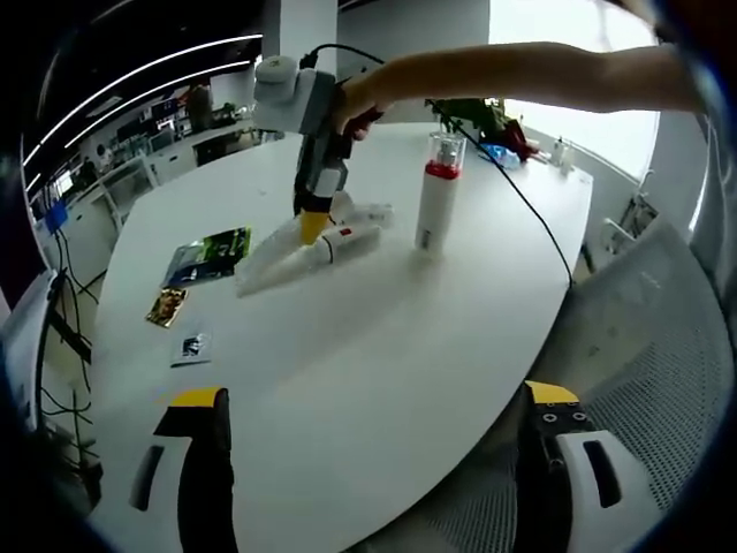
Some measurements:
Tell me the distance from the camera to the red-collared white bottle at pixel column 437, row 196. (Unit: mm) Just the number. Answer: 271
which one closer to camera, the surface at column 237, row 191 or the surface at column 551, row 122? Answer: surface at column 237, row 191
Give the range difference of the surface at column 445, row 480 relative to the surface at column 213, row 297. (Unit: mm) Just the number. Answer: -132
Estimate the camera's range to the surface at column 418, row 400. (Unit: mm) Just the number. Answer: 194
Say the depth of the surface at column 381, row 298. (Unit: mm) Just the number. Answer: 280
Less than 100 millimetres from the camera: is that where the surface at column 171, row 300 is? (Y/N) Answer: N
